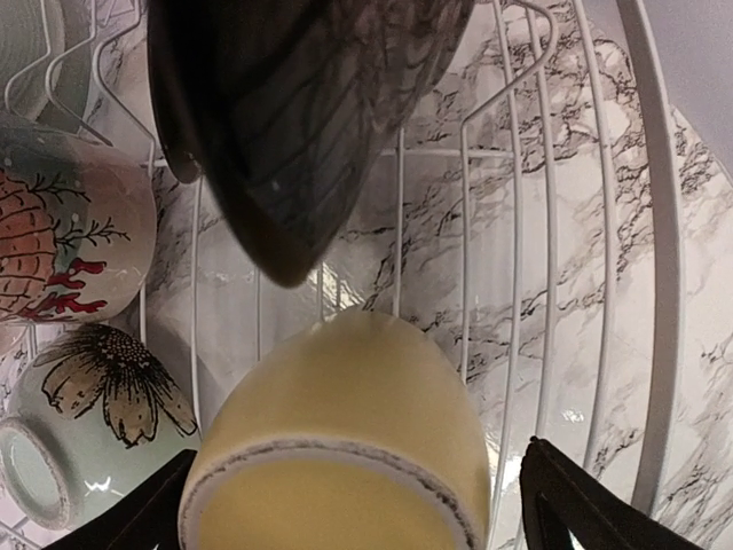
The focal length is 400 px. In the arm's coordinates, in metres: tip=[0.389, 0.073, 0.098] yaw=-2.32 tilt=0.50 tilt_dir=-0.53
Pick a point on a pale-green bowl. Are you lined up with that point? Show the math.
Pale-green bowl: pixel (85, 418)
Spot straight below the gripper: (381, 386)
Gap right in the image ≈ -0.113 m
Gap up in the image ≈ -0.004 m
Image right, in the arm's axes = (cos(yaw), sin(yaw)) = (cos(-2.32), sin(-2.32)) = (-0.681, -0.732)
Image up, in the arm's axes = (-sin(yaw), cos(yaw)) = (0.732, -0.681)
Move = gap right · image right + gap up · image up = -0.113 · (-0.681, -0.732) + (-0.004) · (0.732, -0.681) = (0.074, 0.085) m
Target = tip + move = (0.389, 0.073) + (0.074, 0.085) = (0.463, 0.158) m
Length of the move = √(0.074² + 0.085²) = 0.113 m
Lined up (within 0.02 m)? 0.113 ≥ 0.02, so no
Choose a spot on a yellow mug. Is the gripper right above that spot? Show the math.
Yellow mug: pixel (344, 441)
Spot straight below the gripper: (381, 386)
Gap right in the image ≈ 0.002 m
Gap up in the image ≈ 0.023 m (measured parallel to the ground, though from here the point appears below the landing spot)
Image right, in the arm's axes = (cos(yaw), sin(yaw)) = (cos(-2.32), sin(-2.32)) = (-0.681, -0.732)
Image up, in the arm's axes = (-sin(yaw), cos(yaw)) = (0.732, -0.681)
Move = gap right · image right + gap up · image up = 0.002 · (-0.681, -0.732) + 0.023 · (0.732, -0.681) = (0.015, -0.017) m
Target = tip + move = (0.389, 0.073) + (0.015, -0.017) = (0.404, 0.056) m
Length of the move = √(0.015² + (-0.017)²) = 0.023 m
Lined up (within 0.02 m)? 0.023 ≥ 0.02, so no
